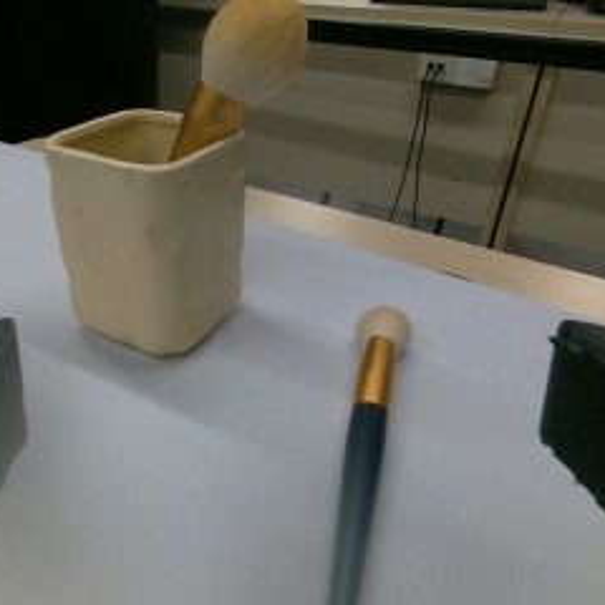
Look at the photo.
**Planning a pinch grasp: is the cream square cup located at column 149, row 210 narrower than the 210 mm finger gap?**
yes

